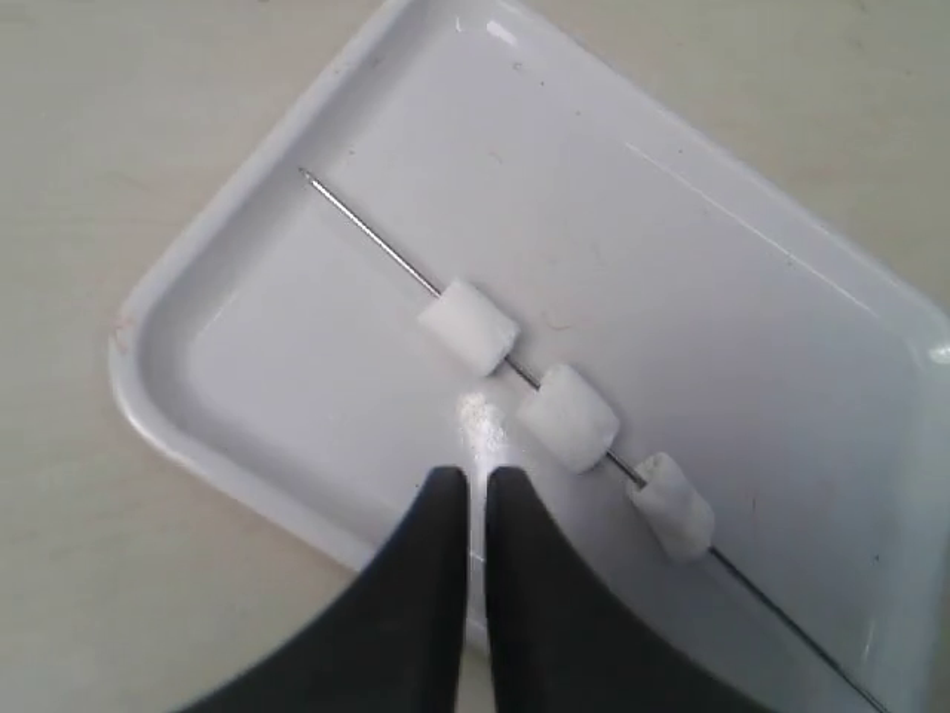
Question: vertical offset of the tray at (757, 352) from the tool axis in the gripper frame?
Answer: Down: 2.9cm

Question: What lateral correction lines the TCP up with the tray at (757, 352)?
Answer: Right: 9.8cm

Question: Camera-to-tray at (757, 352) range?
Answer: About 25.8cm

